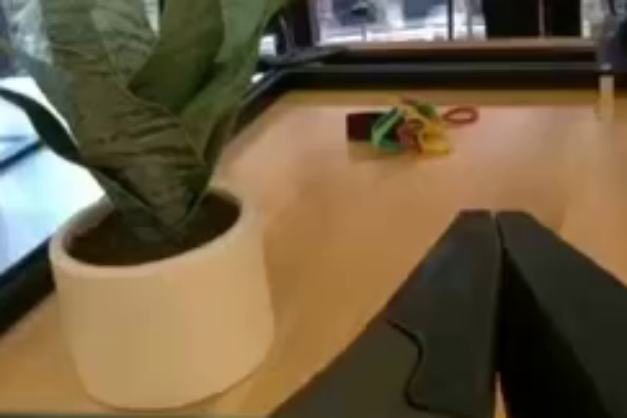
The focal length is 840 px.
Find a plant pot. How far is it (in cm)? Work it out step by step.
Position in the image: (166, 321)
Edges: (59, 314), (267, 287)
Size in pixels = sqrt((267 - 59)^2 + (314 - 287)^2) = 210 px
Actual size: about 9.6 cm
Distance = focal length * actual size / size in pixels = 840 * 9.6 / 210 = 38.4 cm
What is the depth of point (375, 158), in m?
0.65
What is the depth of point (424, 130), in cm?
67.5
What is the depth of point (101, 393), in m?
0.39
